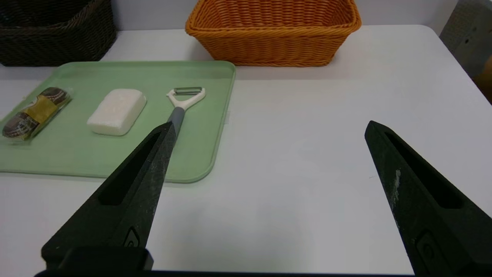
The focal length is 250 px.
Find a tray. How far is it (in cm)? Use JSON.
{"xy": [67, 151], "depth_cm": 36.9}
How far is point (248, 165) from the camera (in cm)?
33.0
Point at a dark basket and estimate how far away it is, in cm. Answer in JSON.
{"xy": [57, 32], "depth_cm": 44.8}
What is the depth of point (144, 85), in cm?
45.8
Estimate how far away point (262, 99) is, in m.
0.412
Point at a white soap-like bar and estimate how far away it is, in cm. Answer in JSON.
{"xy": [112, 120], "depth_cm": 36.5}
